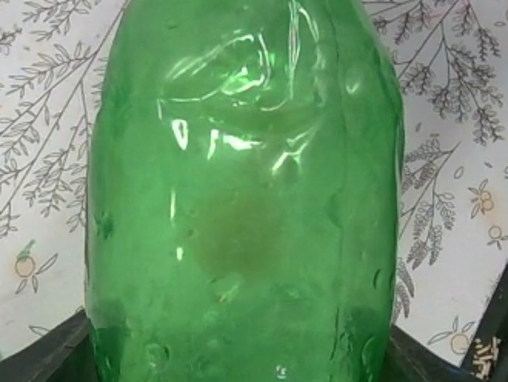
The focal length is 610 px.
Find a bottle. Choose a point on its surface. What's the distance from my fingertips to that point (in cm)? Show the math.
Where the fingertips would meet: at (236, 320), depth ≈ 14.9 cm
Bottle: at (245, 153), depth ≈ 8.8 cm
Ahead = object depth - fingertip depth = 8.8 - 14.9 = -6.1 cm
Right of the fingertips ≈ 0.2 cm
Down from the fingertips ≈ -3.2 cm
Distance = √(ahead² + right² + down²) = √((-6.1)² + 0.2² + (-3.2)²) = 6.9 cm
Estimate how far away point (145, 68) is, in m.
0.093
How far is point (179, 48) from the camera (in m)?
0.091
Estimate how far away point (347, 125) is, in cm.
9.2
